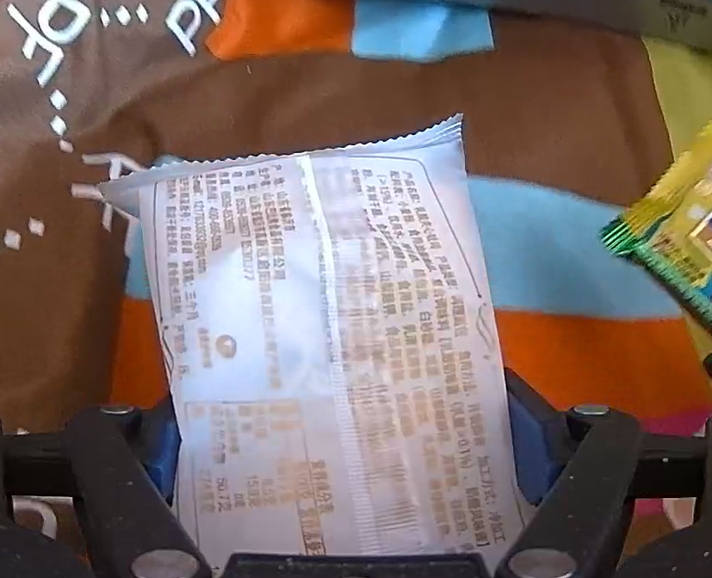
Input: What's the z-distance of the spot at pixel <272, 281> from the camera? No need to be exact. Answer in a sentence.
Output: Measured from the camera, the spot at pixel <272, 281> is 0.13 m away.
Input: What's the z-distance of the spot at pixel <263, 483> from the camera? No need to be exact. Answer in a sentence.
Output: Measured from the camera, the spot at pixel <263, 483> is 0.12 m away.
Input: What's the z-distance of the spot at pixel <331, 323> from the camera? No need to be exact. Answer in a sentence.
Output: Measured from the camera, the spot at pixel <331, 323> is 0.13 m away.
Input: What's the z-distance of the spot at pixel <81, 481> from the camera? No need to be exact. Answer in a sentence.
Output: Measured from the camera, the spot at pixel <81, 481> is 0.08 m away.
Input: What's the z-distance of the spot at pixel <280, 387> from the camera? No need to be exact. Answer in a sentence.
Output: Measured from the camera, the spot at pixel <280, 387> is 0.13 m away.
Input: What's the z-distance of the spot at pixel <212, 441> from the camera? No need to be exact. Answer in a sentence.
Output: Measured from the camera, the spot at pixel <212, 441> is 0.12 m away.
